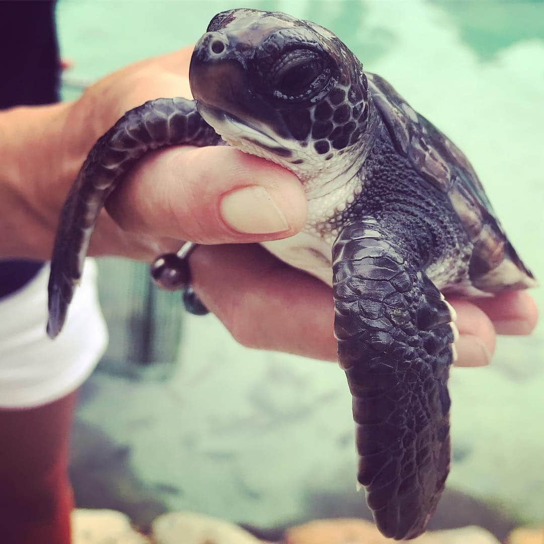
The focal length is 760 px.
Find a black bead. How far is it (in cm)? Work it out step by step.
Pixel: (170, 272)
Edge pixels: (151, 263), (190, 280)
Apparent size = √((190 − 151)² + (280 − 263)²) = 43 px
Actual size ≈ 1.0 cm
Depth = focal length × actual size ÷ apparent size = 760 × 1.0 ÷ 43 = 17.7 cm
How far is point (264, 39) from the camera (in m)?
0.12
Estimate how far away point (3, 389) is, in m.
0.22
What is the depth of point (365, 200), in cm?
15.3
